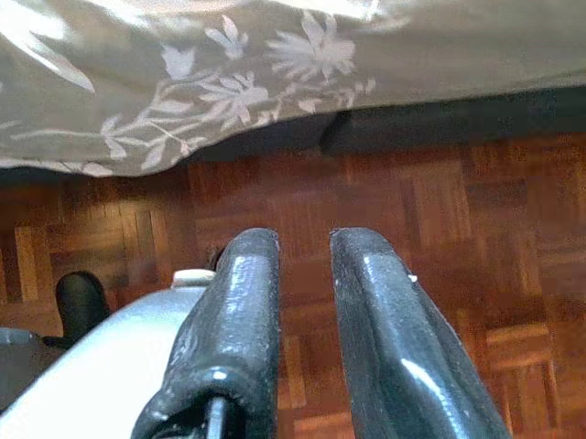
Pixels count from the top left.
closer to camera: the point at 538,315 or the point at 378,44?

The point at 378,44

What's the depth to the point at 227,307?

2.4 in

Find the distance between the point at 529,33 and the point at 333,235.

15.5 in

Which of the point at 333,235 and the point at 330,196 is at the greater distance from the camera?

The point at 330,196

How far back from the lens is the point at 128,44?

10.4 in

